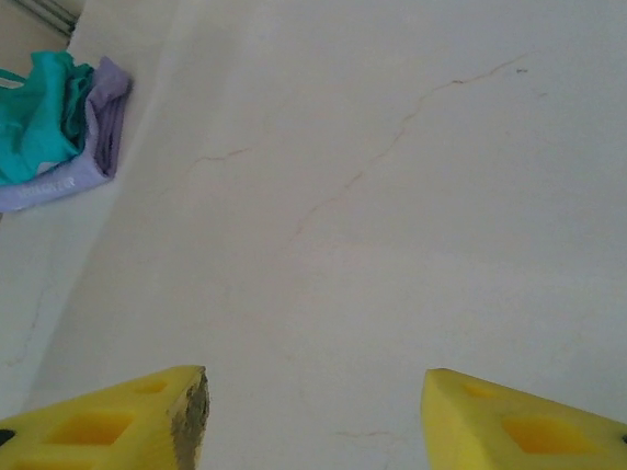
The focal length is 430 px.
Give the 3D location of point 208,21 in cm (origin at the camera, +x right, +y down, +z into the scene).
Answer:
(-12.2, -24.9, 49.7)

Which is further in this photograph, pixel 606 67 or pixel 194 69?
pixel 194 69

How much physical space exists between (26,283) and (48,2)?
0.500m

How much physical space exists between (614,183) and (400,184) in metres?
0.126

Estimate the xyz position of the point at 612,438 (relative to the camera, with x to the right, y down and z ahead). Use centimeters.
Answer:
(4.4, 3.0, 6.4)

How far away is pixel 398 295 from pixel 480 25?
0.203 metres

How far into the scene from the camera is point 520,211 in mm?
261

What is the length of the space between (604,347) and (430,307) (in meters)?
0.093

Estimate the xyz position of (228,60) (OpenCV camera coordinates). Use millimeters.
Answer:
(-90, -186, 455)

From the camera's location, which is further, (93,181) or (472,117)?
(93,181)

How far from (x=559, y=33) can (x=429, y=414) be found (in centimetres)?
28.6

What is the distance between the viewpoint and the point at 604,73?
0.257 meters

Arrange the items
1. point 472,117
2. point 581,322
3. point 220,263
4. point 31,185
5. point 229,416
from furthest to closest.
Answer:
point 31,185
point 220,263
point 229,416
point 472,117
point 581,322

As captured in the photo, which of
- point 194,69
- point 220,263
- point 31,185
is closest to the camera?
point 220,263

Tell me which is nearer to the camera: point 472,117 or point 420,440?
point 420,440

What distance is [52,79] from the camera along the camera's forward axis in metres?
0.494

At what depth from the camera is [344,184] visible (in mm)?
333

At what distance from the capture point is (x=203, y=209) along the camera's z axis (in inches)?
16.14

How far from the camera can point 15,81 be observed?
1.771 feet

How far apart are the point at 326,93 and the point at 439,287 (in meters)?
0.195

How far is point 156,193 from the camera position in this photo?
1.497 ft

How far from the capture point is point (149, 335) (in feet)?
1.311

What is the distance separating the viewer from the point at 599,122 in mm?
251
